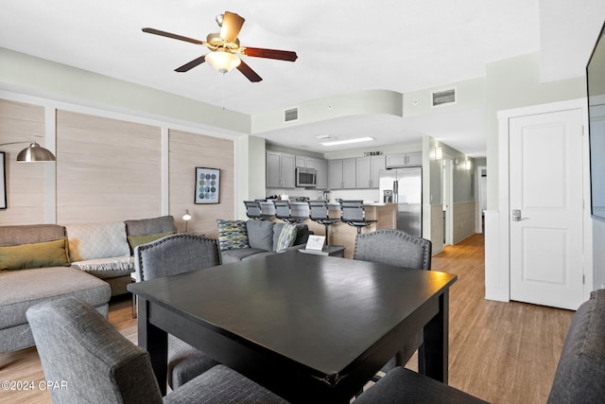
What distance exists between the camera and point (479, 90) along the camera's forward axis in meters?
3.85

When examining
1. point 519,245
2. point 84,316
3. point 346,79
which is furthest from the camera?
point 346,79

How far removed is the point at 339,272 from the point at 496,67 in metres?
3.24

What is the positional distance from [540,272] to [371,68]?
2853 millimetres

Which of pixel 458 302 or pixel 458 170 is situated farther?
pixel 458 170

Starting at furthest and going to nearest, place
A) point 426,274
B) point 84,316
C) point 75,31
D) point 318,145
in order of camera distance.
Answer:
point 318,145 → point 75,31 → point 426,274 → point 84,316

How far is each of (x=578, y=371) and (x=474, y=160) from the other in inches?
393

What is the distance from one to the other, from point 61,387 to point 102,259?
333 centimetres

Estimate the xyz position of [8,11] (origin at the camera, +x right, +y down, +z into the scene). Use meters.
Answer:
(-2.39, -1.55, 2.52)

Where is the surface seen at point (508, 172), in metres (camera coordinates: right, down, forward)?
(2.23, -0.32, 3.36)

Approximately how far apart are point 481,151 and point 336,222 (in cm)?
527

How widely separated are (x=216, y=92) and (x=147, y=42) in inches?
55.9

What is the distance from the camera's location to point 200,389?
1067mm

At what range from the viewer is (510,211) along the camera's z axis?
3352 mm

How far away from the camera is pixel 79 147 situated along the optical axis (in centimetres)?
387

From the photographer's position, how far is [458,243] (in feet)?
23.9

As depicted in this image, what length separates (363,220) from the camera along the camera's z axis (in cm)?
437

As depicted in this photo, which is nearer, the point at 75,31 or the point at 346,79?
the point at 75,31

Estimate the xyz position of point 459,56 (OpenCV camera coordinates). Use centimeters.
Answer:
(167, -155, 329)

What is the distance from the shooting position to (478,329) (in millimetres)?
2662

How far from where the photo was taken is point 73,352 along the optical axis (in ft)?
1.94

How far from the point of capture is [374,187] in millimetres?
7336

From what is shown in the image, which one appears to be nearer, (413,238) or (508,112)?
(413,238)
